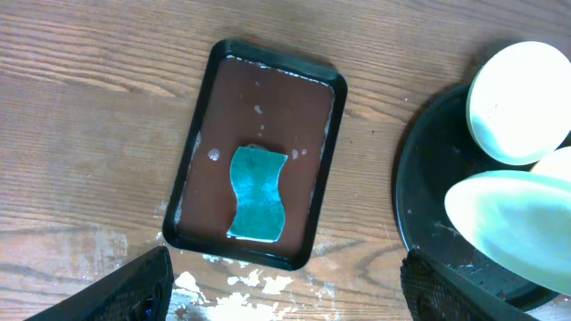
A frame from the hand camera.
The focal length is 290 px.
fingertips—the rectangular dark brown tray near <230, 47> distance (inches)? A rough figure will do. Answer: About 14 inches.
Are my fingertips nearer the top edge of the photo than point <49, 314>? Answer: Yes.
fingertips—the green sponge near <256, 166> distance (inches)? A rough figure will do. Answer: About 11 inches.
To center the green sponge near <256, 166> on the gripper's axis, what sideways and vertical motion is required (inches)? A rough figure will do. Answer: Left by 2 inches; down by 4 inches.
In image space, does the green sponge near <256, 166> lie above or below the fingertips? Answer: Above.
